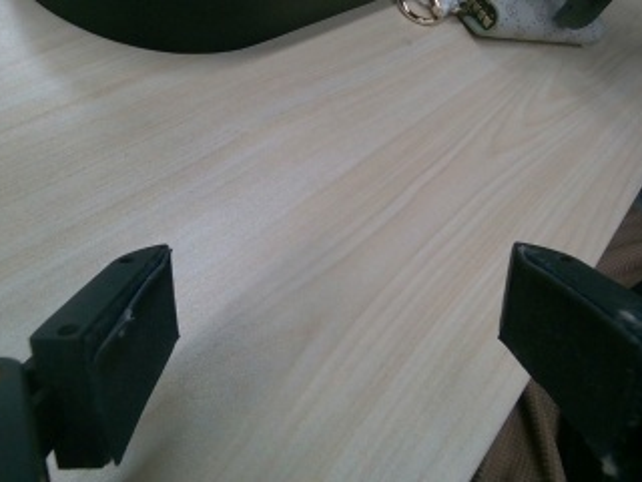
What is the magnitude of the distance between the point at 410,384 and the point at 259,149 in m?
0.11

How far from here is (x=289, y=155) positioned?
0.18 meters

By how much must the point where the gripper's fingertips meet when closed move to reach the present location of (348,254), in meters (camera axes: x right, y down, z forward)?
(0.007, -0.003, 0.055)

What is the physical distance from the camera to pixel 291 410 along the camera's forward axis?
5.25 inches

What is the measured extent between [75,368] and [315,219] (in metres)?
0.12

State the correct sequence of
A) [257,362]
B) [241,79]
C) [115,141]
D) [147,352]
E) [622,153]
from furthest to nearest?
1. [622,153]
2. [241,79]
3. [115,141]
4. [257,362]
5. [147,352]

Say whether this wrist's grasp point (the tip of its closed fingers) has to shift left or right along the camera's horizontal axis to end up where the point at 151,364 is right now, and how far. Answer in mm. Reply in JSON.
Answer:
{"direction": "left", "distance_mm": 36}

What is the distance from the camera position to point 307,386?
0.14 metres

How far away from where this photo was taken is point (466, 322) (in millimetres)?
171

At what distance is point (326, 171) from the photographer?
0.606ft

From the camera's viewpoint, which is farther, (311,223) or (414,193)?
(414,193)

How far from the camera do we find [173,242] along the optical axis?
0.15 m

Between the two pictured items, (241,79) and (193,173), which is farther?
(241,79)

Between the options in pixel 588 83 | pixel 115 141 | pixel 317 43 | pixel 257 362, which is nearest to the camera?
pixel 257 362

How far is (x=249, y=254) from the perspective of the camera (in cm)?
15.4

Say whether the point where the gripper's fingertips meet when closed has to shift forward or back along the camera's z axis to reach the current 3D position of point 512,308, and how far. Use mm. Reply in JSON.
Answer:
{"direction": "back", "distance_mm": 19}

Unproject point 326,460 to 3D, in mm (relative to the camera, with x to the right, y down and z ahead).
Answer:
(1, 66, 130)

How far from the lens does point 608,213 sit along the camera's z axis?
23.4 centimetres

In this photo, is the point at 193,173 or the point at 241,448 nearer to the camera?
the point at 241,448

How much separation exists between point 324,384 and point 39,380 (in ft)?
0.30

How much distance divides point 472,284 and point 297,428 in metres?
0.09

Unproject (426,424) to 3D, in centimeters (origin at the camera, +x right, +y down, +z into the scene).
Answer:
(3.5, 6.1, 14.6)

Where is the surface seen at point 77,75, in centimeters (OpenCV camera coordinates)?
(-9.6, -6.5, 16.5)

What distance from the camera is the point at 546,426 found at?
0.22 m

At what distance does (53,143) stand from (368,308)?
0.13 metres

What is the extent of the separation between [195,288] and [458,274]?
0.10 metres

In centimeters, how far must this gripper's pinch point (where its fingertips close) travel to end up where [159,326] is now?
4.6
